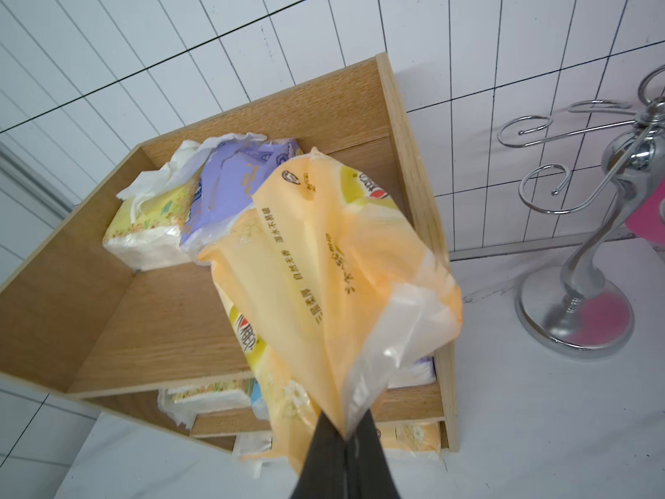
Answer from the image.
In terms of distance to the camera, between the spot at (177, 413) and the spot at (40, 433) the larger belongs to the spot at (40, 433).
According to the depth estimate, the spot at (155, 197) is 288 mm from the camera.
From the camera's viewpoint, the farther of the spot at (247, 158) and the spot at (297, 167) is the spot at (247, 158).
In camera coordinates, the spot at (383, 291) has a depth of 83 mm.
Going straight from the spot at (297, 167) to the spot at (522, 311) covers 471 mm.
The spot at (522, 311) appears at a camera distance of 451 mm.
